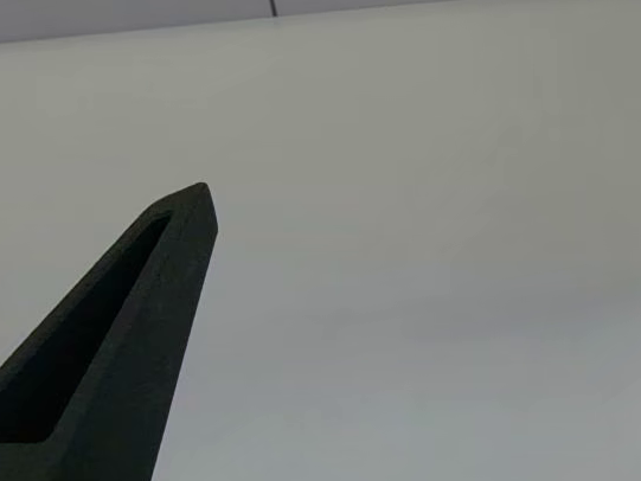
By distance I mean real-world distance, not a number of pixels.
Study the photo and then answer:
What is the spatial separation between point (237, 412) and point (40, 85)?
0.42 metres

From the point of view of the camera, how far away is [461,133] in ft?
1.67

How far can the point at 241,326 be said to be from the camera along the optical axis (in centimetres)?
39.6

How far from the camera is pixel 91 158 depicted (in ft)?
1.84

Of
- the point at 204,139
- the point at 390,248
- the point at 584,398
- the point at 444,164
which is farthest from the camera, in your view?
the point at 204,139

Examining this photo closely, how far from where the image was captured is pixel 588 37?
1.937 ft

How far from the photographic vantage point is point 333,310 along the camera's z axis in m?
0.39

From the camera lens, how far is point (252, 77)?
0.62 m

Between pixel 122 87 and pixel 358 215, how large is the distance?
0.28 m

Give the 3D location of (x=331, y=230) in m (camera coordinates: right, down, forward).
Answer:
(0.008, -0.006, 0.446)

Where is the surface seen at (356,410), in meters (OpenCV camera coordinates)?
(0.017, 0.075, 0.339)

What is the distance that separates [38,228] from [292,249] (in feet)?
0.55

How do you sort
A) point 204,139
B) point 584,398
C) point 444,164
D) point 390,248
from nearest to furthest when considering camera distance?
point 584,398, point 390,248, point 444,164, point 204,139

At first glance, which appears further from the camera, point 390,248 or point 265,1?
point 265,1

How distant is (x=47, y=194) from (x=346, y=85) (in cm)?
22.2

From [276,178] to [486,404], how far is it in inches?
8.99

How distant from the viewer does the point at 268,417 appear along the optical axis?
13.58 inches

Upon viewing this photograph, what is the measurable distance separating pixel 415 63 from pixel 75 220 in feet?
0.91

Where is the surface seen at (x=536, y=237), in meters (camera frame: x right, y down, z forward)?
(0.119, -0.002, 0.410)

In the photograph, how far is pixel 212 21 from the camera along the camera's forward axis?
72.7cm

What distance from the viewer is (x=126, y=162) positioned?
0.55m

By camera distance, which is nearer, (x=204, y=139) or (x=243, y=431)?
(x=243, y=431)

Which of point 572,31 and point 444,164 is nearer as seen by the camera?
point 444,164
